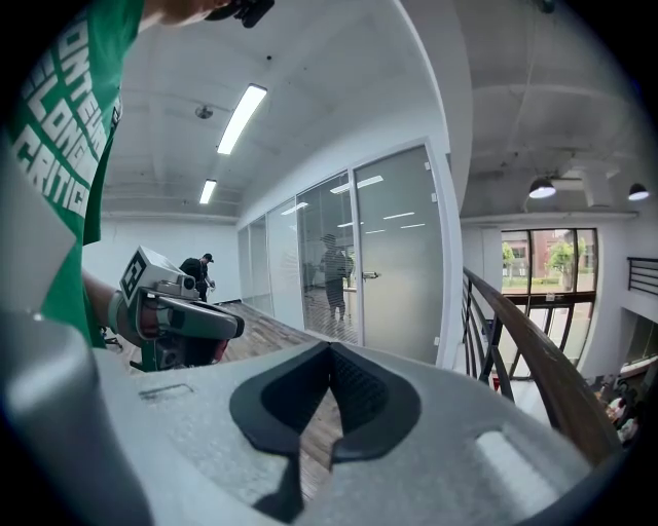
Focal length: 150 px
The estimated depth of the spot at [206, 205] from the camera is 368.2 centimetres.
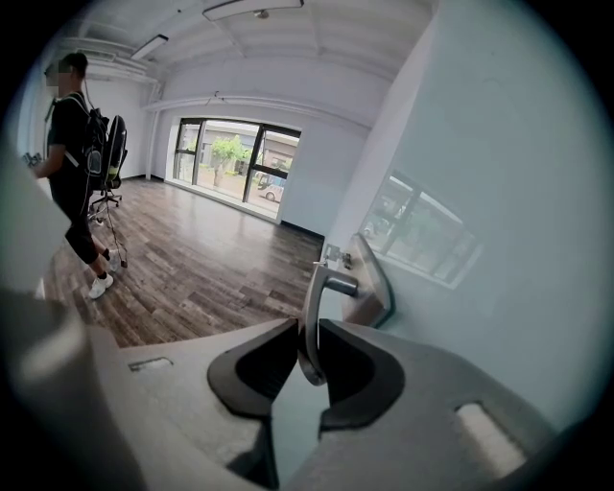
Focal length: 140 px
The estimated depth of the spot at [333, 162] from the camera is 225.3 centimetres.
